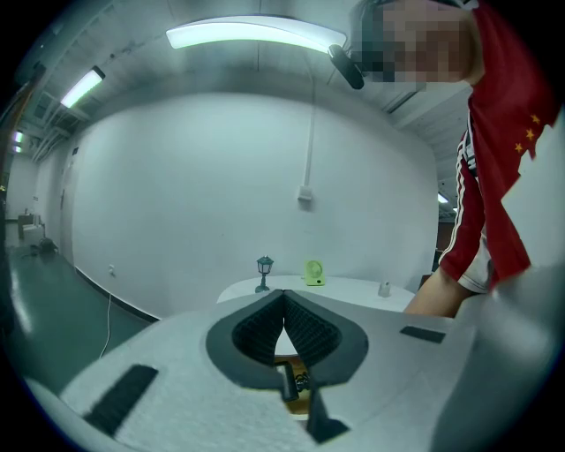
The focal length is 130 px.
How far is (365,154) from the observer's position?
100.4cm

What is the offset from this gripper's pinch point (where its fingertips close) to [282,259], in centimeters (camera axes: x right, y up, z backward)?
(-1.4, -19.2, -80.6)

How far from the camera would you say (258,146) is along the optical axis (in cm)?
88.6

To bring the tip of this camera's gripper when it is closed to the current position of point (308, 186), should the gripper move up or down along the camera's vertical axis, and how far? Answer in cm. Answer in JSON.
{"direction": "up", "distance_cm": 33.4}

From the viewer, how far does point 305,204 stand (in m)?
0.934

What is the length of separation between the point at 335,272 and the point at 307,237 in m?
0.368

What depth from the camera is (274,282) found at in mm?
766

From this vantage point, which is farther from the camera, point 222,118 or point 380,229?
point 380,229

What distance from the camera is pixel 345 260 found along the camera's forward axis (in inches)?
38.61

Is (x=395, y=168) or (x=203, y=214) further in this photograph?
(x=395, y=168)

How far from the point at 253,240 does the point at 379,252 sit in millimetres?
1077

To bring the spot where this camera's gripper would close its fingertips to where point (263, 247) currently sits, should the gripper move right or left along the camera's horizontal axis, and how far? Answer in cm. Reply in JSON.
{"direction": "left", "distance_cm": 14.2}

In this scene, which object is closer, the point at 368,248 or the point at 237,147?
the point at 237,147

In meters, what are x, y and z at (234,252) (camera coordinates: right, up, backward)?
(-0.333, -0.190, -0.871)

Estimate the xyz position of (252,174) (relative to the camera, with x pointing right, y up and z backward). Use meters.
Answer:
(-0.216, 0.356, -0.883)

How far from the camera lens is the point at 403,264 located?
3.554 ft

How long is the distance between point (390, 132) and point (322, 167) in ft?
3.532

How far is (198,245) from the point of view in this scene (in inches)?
32.81

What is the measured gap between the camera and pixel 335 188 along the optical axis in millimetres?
965

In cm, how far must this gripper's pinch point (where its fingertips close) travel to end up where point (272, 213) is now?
81.1

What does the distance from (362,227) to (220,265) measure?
1129 millimetres

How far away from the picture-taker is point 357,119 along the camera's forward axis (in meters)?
0.998

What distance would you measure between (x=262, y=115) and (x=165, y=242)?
123.5 centimetres

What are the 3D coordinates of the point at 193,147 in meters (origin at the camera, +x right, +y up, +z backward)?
(-0.676, 0.588, -0.815)

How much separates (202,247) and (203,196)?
357 mm
